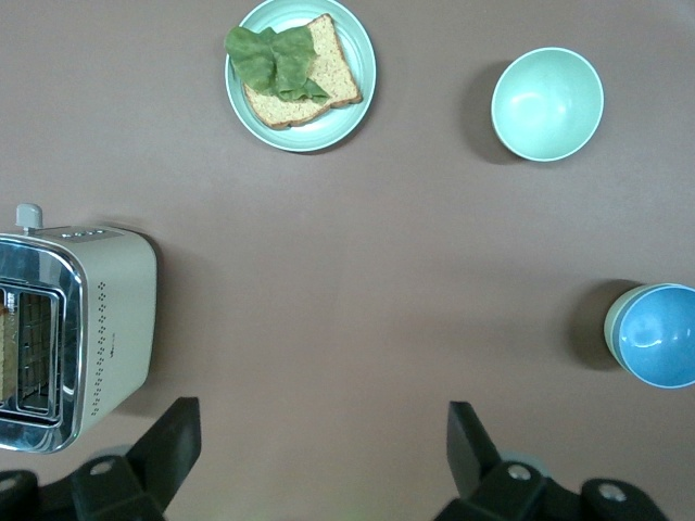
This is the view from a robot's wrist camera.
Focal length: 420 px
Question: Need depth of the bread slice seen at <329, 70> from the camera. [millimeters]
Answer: Approximately 547 mm

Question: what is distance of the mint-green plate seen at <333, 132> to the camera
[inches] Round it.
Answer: Approximately 22 in

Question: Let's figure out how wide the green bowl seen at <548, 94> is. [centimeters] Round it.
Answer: Approximately 13 cm

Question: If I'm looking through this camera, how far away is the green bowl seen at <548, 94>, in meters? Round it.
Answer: Approximately 0.55 m

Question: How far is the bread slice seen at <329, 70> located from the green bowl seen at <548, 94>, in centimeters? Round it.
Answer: Approximately 29 cm

